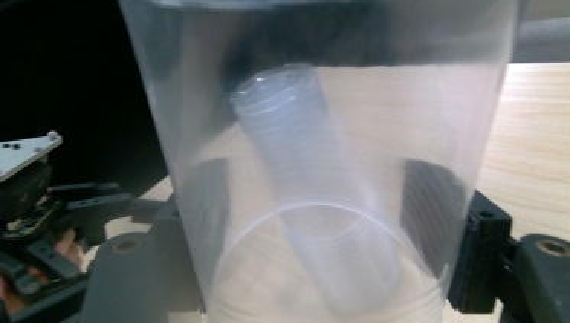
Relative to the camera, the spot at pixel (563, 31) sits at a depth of 140 cm.
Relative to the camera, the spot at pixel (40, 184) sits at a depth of 26 cm.
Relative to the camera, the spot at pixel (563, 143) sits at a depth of 30 cm.
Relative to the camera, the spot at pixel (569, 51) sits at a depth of 142 cm.
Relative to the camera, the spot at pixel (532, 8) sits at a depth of 136 cm.
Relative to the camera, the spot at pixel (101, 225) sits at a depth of 29 cm.
